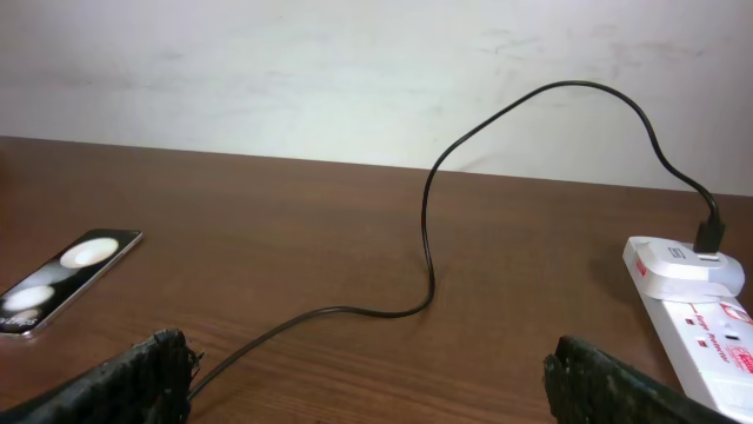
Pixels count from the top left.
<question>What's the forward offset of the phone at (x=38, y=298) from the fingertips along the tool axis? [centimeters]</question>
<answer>22.1 centimeters</answer>
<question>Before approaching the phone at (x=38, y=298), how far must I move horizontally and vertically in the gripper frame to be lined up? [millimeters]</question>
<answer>Left 323 millimeters, down 156 millimeters</answer>
